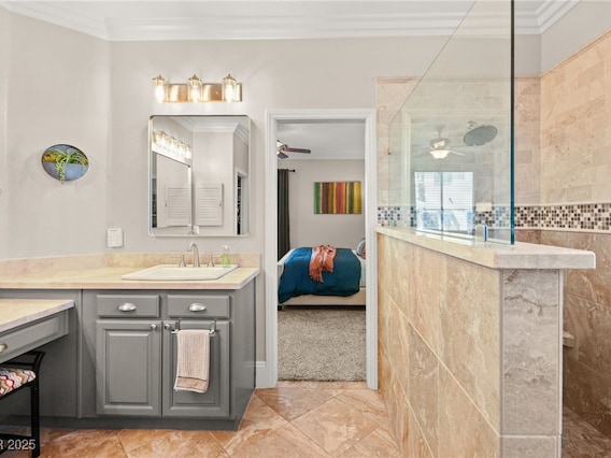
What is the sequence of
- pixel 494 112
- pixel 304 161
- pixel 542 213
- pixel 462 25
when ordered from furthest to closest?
pixel 304 161
pixel 542 213
pixel 462 25
pixel 494 112

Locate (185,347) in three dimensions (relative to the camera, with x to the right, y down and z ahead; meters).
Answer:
(-0.66, 0.66, 1.91)

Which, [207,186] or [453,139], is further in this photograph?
[207,186]

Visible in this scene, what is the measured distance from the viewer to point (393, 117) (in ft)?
8.04

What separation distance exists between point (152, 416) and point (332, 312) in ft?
8.93

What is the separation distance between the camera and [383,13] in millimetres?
2368

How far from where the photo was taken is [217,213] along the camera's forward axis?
2.58 m

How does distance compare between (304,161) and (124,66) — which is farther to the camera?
(304,161)

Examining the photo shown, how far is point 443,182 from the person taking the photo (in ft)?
4.54

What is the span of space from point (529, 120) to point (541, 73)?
34 cm

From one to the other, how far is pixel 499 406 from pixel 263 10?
8.54ft

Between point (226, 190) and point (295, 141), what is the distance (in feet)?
11.6

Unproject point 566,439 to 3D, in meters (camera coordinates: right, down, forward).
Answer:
(1.48, 1.19, 1.87)

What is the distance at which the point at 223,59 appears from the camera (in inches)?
100

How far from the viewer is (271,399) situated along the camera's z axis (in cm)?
236

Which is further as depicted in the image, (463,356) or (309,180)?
(309,180)

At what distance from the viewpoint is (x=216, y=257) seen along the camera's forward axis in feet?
8.42

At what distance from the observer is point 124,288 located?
1.98 meters

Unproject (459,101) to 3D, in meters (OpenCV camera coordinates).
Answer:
(0.54, -0.45, 1.17)

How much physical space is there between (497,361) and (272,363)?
79.4 inches

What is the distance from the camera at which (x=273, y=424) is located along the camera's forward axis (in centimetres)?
208

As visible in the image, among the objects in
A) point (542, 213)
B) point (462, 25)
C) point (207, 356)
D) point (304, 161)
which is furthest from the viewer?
point (304, 161)

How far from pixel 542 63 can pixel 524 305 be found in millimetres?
2453
